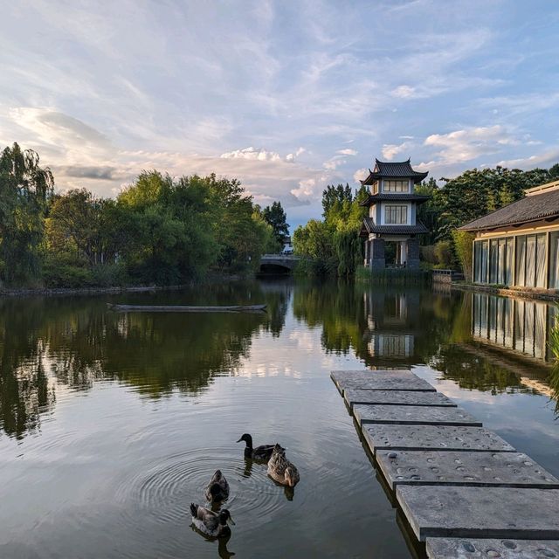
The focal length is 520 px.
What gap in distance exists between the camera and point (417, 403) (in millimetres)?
7965

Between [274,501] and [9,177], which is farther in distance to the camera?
[9,177]

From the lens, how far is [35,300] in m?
27.5

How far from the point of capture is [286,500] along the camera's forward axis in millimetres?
5121

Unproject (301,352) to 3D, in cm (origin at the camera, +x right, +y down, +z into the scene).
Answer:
(55, 180, 1288)

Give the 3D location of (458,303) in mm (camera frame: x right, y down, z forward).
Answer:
(8778, 1180, 25656)

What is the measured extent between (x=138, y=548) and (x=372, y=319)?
15978 mm

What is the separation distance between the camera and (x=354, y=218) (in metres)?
61.1

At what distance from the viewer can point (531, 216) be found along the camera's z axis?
83.2 feet

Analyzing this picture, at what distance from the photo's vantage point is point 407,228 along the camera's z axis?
48938mm

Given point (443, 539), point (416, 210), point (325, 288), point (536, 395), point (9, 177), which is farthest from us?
point (416, 210)

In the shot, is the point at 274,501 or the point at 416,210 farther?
the point at 416,210

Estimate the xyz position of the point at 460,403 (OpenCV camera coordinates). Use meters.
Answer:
(2.90, 1.98, 8.37)

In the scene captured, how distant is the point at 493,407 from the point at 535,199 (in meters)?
25.4

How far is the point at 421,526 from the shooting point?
4.18 metres

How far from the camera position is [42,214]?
29.2 meters

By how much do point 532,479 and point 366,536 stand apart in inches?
71.9

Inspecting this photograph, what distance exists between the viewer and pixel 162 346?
538 inches

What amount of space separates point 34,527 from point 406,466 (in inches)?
142

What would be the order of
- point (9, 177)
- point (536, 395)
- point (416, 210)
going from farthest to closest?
1. point (416, 210)
2. point (9, 177)
3. point (536, 395)

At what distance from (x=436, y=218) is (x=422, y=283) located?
1195 cm

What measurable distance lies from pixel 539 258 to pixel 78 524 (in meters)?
26.7
